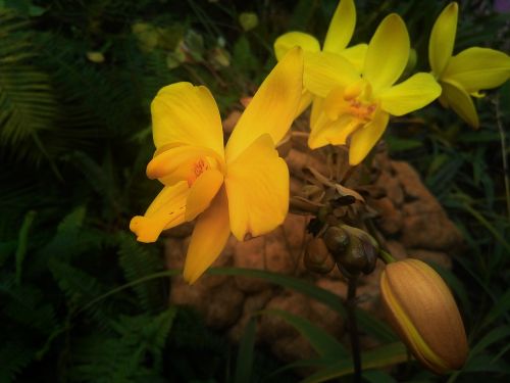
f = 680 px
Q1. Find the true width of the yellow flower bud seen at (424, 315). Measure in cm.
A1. 1.5 centimetres.

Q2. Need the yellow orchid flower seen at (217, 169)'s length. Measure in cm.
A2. 5.9 centimetres.

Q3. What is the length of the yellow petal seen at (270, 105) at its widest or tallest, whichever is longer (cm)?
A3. 3.0 centimetres.

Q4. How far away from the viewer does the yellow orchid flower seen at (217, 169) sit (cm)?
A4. 15.7 centimetres.

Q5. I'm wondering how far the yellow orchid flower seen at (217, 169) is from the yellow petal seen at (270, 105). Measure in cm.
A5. 1.9 centimetres.

